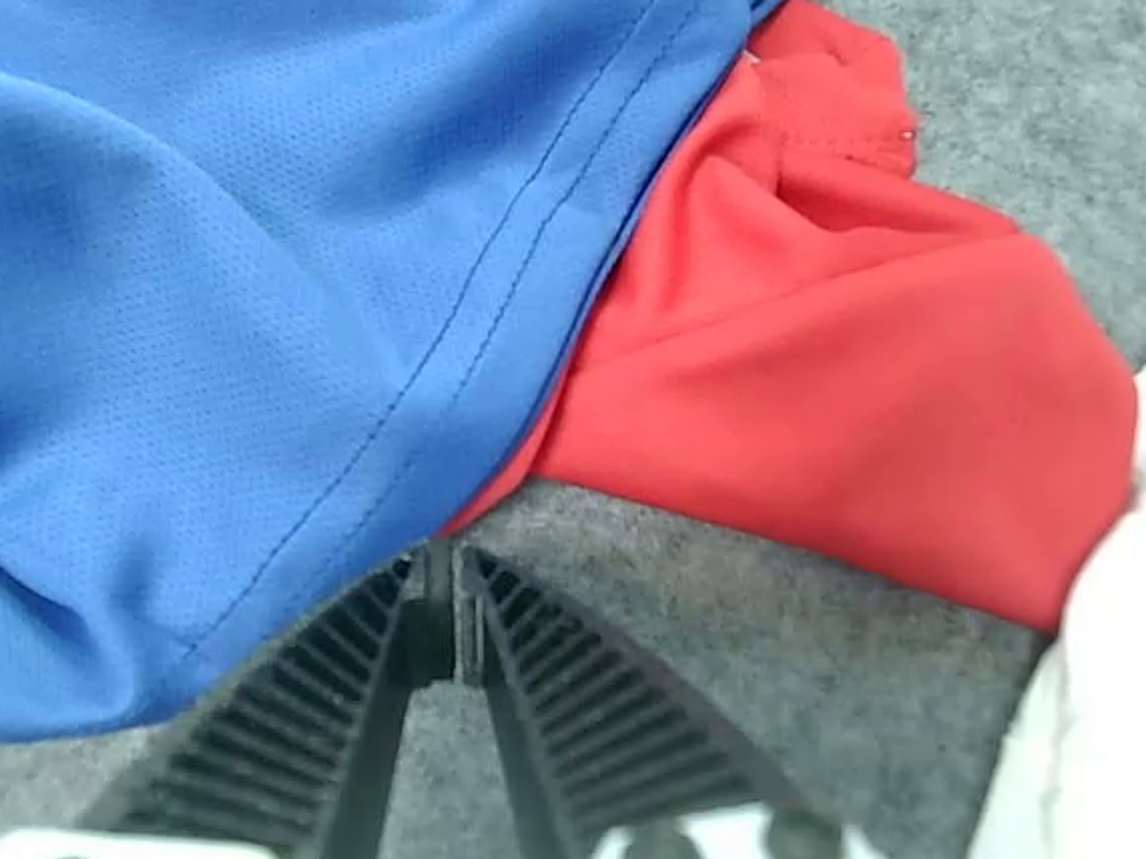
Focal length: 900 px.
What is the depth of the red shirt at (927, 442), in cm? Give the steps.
Physical size ~ 8.9 cm
Opposite edges: (622, 259), (1095, 544)
Size in the image = sqrt((1095 - 622)**2 + (544 - 259)**2) = 552 px
Depth = focal length * physical size / size in the image = 900 * 8.9 / 552 = 14.5 cm
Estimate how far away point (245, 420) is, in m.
0.133
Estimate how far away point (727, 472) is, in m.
0.139
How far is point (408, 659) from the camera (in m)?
0.115
